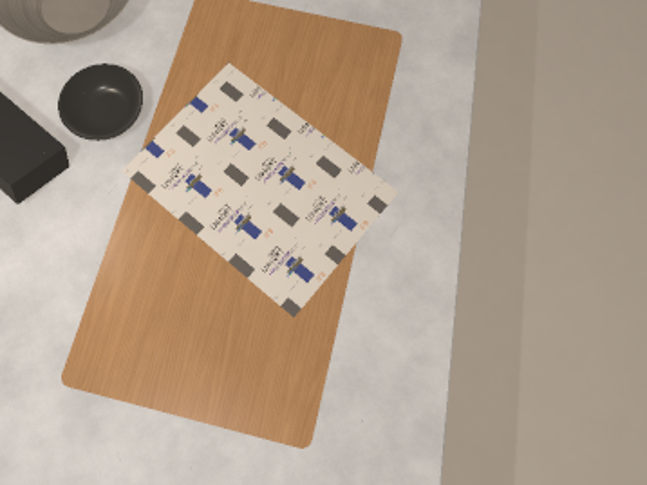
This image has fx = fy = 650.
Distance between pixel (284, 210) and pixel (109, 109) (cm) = 28cm
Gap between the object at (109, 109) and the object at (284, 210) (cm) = 3cm
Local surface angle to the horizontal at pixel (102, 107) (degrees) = 0 deg
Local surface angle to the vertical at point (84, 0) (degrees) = 90 deg
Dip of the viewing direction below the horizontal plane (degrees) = 75 deg
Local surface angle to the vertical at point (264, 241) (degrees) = 90 deg
